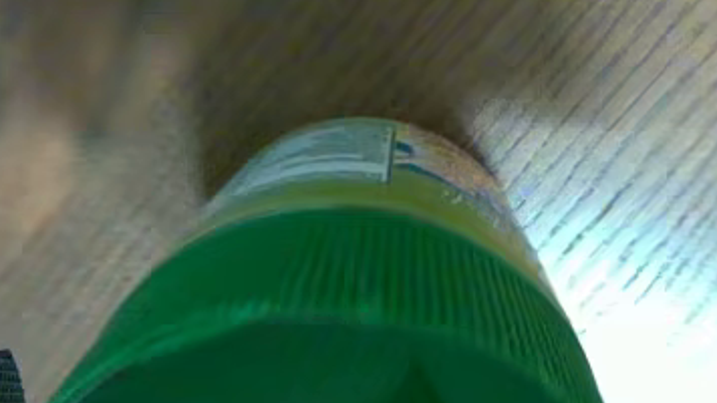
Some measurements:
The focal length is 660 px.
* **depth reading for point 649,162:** 13.3 centimeters
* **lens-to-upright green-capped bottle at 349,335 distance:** 5.7 centimeters
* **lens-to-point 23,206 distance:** 14.7 centimeters
